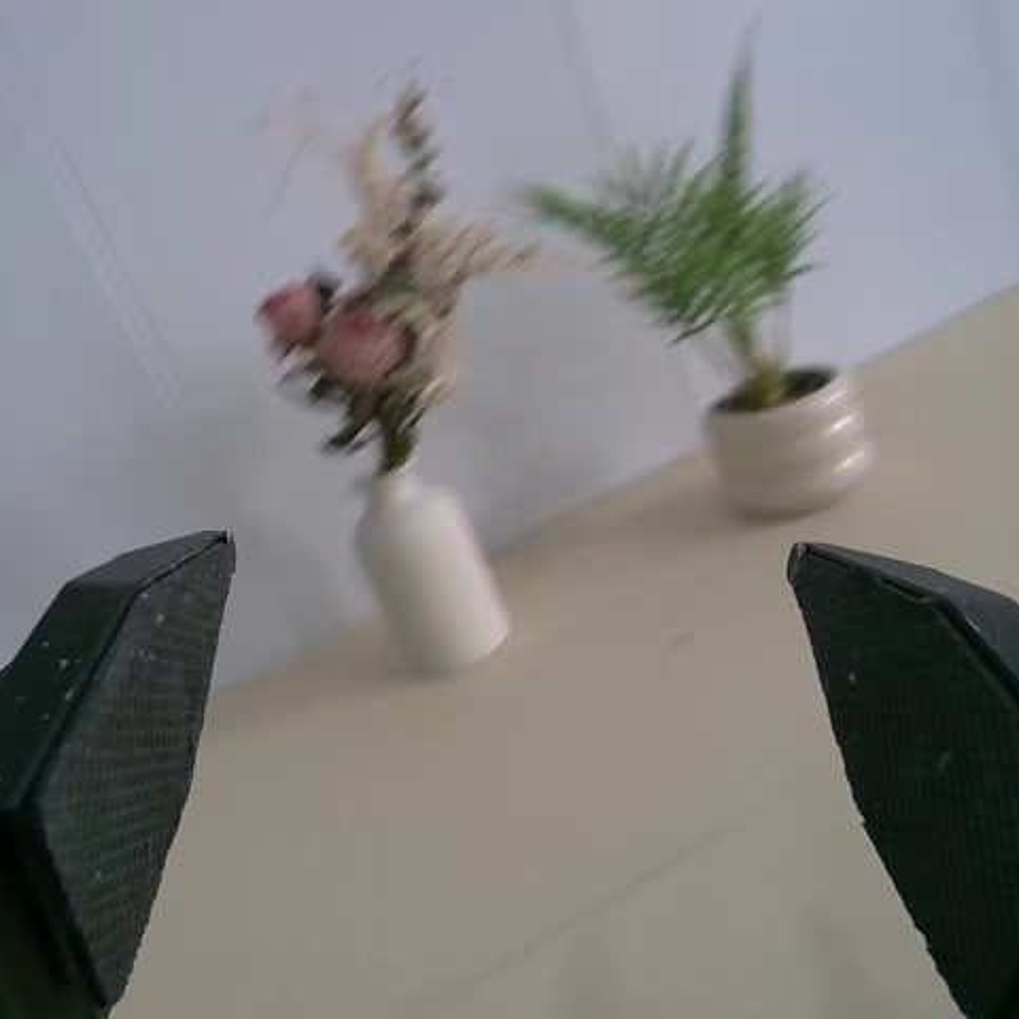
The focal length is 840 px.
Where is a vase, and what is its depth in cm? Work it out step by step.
Location: (429, 576)
Endpoints: (389, 473), (466, 666)
Span in pixels = √((466 − 389)² + (666 − 473)²) = 208 px
True span ≈ 14.9 cm
Depth = focal length × true span / span in pixels = 840 × 14.9 / 208 = 60.2 cm
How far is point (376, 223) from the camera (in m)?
0.501
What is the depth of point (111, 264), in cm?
65.2
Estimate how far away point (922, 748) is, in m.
0.077
